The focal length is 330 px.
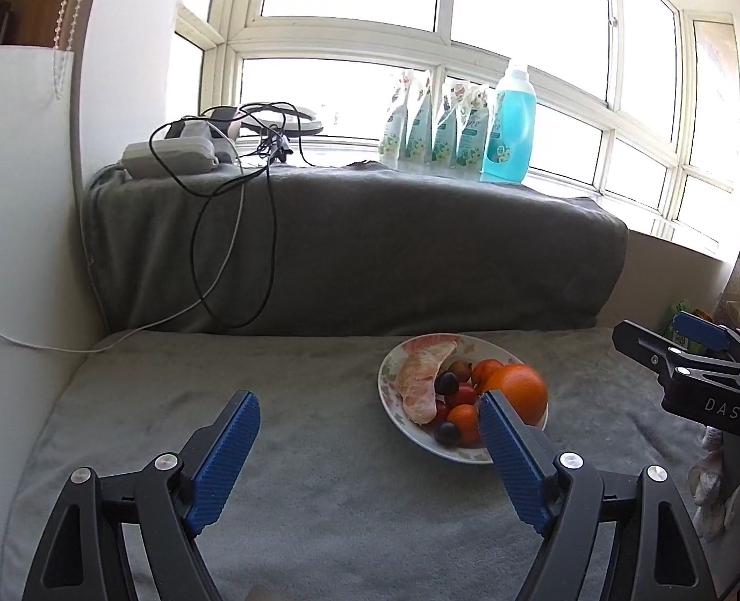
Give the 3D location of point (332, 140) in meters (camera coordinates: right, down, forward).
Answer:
(-0.119, -0.510, 0.966)

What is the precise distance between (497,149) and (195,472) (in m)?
0.820

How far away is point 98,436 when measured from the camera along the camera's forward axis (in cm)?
21.9

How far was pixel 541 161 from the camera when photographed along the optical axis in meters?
1.168

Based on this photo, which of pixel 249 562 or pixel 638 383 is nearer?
pixel 249 562

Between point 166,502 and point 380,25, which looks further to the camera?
point 380,25

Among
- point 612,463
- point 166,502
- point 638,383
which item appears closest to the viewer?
point 166,502

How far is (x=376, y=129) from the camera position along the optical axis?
1016 millimetres

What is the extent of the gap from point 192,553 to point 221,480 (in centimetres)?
3.2

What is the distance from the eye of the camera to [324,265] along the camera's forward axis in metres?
0.387

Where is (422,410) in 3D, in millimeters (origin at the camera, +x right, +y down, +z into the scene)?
(46, 97, 279)

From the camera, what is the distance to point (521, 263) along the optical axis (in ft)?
1.421

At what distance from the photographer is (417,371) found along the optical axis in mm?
316

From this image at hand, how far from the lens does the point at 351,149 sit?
0.970 metres

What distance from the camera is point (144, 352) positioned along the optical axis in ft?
1.092

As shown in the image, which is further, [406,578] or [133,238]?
[133,238]

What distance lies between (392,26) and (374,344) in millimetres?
1023

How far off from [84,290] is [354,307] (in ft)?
1.222

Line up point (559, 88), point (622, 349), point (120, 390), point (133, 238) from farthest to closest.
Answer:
point (559, 88) > point (133, 238) > point (120, 390) > point (622, 349)

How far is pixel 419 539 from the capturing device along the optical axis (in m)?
0.197

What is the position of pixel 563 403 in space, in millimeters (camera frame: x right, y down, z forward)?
(231, 121, 332)

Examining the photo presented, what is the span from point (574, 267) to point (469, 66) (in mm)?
881

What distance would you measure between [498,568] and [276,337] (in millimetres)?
347
